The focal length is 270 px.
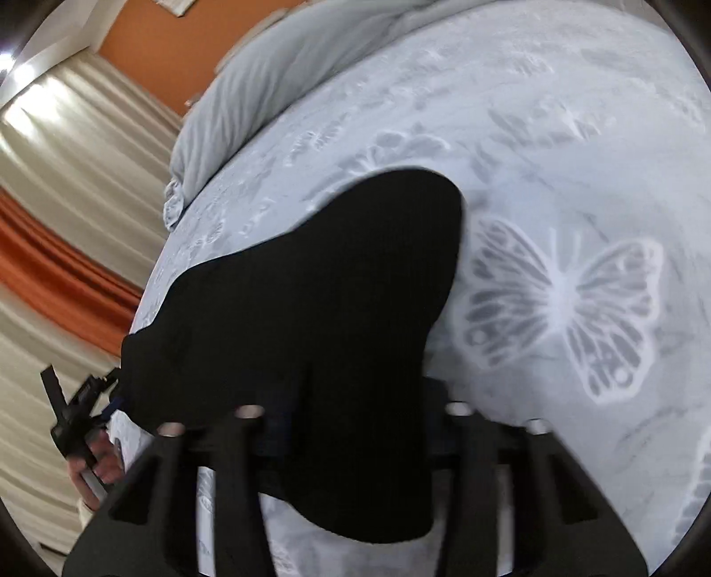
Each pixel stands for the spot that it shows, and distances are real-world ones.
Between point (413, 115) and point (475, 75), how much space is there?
3.99 inches

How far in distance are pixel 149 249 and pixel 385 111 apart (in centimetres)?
170.4

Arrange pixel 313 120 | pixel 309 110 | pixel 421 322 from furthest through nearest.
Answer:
1. pixel 309 110
2. pixel 313 120
3. pixel 421 322

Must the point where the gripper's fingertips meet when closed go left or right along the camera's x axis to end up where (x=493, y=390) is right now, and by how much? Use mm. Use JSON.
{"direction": "right", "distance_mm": 57}

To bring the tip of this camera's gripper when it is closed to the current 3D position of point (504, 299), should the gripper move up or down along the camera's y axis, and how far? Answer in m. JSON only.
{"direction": "up", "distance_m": 0.031}

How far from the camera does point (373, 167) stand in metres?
0.226

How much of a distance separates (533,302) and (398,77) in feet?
1.318

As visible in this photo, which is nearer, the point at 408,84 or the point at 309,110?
the point at 408,84

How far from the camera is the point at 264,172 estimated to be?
42.9 centimetres

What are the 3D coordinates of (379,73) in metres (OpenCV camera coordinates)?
(0.047, -0.405, 0.396)

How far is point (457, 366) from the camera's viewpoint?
0.112 m

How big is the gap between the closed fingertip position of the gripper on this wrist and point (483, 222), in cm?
10.2

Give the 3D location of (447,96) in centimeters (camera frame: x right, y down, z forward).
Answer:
(9.8, -20.2, 22.2)

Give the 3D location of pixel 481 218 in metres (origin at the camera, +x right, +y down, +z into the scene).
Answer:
(0.071, -0.039, 0.138)

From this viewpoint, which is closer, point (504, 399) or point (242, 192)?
point (504, 399)

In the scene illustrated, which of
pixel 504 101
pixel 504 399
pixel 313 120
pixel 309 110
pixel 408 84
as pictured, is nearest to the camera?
pixel 504 399

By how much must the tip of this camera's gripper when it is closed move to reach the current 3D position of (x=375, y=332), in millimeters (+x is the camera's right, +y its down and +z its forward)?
(10, -15, 6)

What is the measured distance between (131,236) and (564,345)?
189.3 cm

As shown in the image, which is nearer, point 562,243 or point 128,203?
point 562,243

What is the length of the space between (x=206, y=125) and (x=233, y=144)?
12.1cm

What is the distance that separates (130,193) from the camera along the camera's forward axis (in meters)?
1.260

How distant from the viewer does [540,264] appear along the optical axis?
0.351 ft

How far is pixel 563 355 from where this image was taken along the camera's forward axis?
85 mm

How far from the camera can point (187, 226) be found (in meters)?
0.683

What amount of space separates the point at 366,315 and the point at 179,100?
2.562 meters

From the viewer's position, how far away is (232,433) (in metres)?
0.067

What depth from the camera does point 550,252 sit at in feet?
0.347
